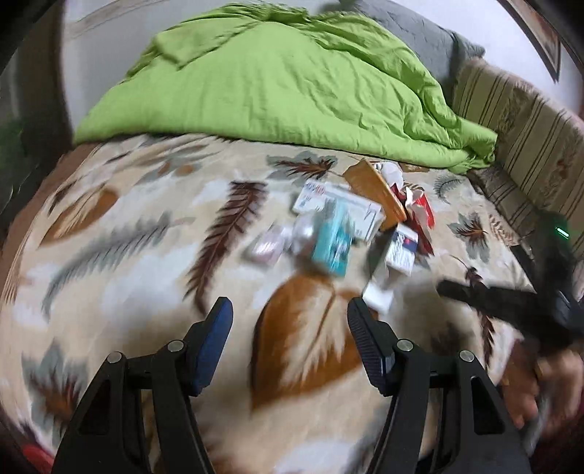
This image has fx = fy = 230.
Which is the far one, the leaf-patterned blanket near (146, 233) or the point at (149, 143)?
The point at (149, 143)

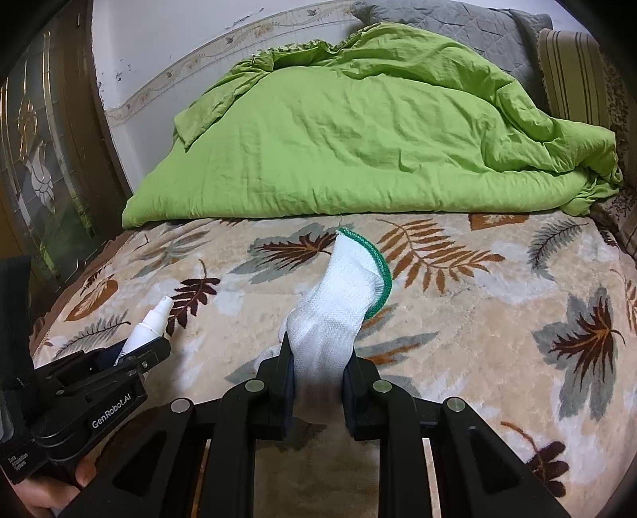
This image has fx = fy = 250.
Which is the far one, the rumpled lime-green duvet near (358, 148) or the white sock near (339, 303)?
The rumpled lime-green duvet

